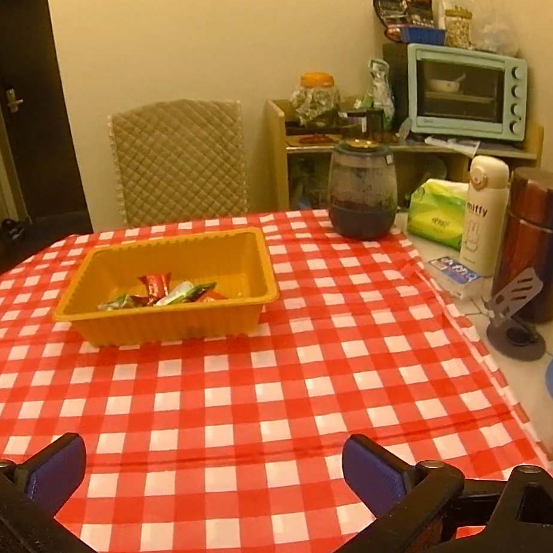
If the green tissue pack were picked up and set down at the orange plastic tray at (155, 331), it would have traveled across the image to the left.
For horizontal centring in the image, the white bottle has to move to the left.
In the camera's frame, moving the white bottle at (485, 213) to where the brown flask at (536, 242) is takes 2 centimetres right, 6 centimetres down and 10 centimetres back.
The vertical direction in the picture that takes the white bottle to the orange plastic tray at (155, 331) is down.
Looking at the image, the orange plastic tray at (155, 331) is positioned relative to the green tissue pack in this vertical direction: down.
